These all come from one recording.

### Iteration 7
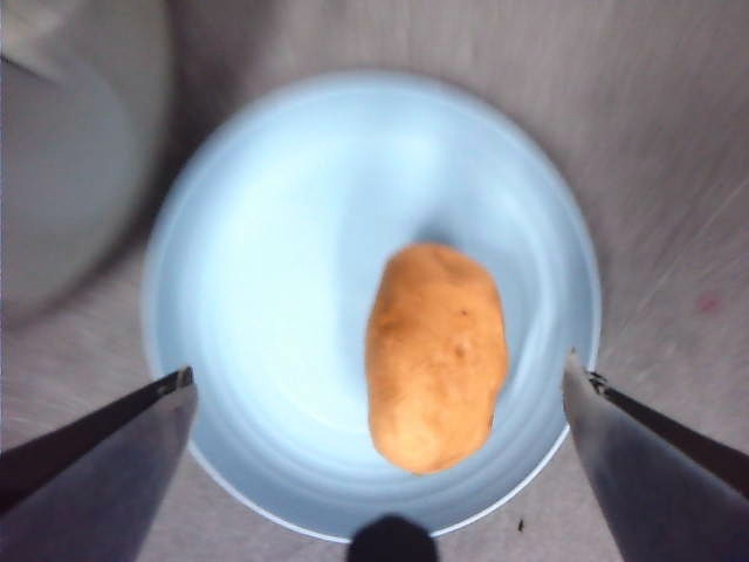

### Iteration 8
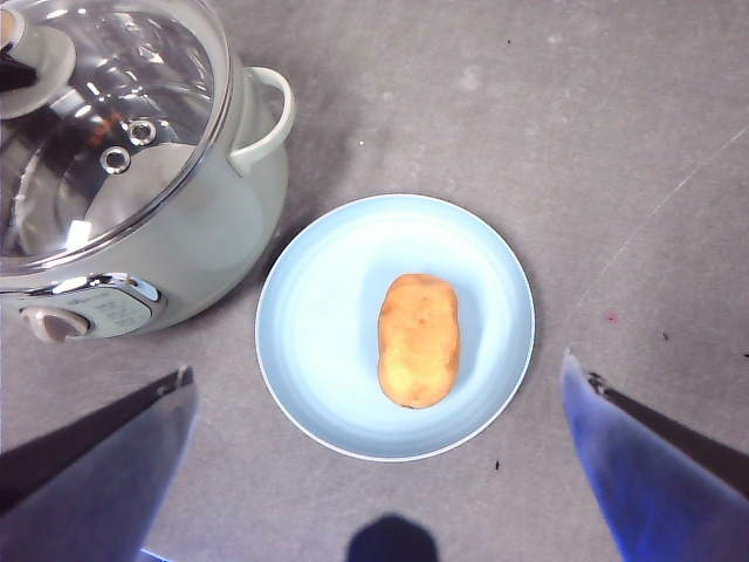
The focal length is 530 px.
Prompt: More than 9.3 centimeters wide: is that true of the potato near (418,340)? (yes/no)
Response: No

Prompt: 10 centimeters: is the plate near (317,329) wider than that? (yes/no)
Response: Yes

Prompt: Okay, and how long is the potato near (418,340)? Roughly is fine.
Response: ~9 centimeters

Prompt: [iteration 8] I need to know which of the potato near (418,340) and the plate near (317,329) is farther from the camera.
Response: The plate

